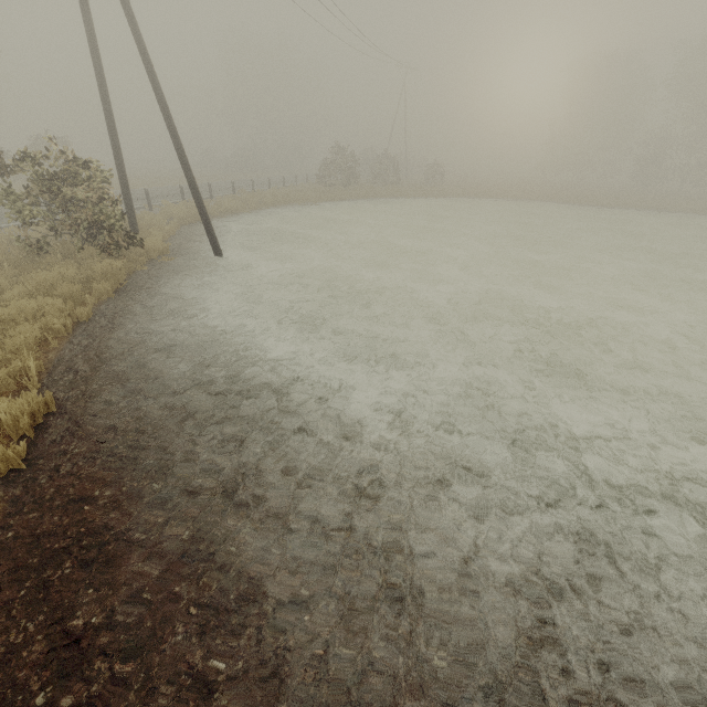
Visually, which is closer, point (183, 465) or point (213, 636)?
point (213, 636)

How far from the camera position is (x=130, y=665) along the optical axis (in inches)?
98.9

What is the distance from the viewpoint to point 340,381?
589cm

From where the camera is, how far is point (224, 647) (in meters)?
2.63

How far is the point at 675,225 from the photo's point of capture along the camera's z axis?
22.5m

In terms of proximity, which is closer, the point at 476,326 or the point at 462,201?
the point at 476,326

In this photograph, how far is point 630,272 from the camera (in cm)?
1309

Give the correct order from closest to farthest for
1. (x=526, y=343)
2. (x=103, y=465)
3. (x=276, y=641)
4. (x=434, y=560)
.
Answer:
(x=276, y=641), (x=434, y=560), (x=103, y=465), (x=526, y=343)

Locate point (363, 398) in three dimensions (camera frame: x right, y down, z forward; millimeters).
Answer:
(164, 698, 5516)

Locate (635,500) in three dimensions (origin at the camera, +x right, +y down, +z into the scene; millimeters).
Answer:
(3253, 1700, 4074)

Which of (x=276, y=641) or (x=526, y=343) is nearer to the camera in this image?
(x=276, y=641)

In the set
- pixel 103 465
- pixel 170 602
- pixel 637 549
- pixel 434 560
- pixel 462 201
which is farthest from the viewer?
pixel 462 201

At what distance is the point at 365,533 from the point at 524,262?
13218 mm

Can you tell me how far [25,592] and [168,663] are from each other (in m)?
1.41

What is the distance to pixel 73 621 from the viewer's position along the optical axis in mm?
2727

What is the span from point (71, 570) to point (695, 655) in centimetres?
515

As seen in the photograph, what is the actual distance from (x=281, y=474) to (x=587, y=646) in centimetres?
311

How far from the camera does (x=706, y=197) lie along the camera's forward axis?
3422cm

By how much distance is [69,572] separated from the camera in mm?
3029

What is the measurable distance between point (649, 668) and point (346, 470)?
9.71ft

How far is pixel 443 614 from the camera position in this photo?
291 cm
